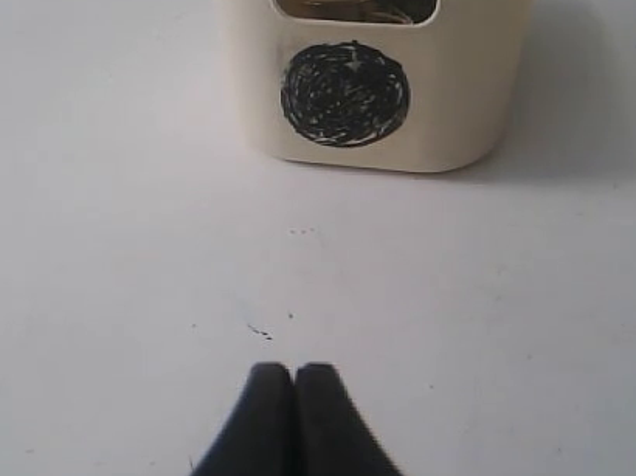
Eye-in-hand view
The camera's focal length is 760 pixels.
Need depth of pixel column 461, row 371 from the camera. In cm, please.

Depth: 31.8 centimeters.

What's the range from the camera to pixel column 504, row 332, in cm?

Pixel column 504, row 332 sits about 33.4 centimeters away.

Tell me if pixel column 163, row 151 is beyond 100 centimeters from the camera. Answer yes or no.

No

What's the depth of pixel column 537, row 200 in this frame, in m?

I'd estimate 0.406 meters.

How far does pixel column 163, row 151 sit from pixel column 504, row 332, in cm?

roughly 22.6 centimeters

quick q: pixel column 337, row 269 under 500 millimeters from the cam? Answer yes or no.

Yes

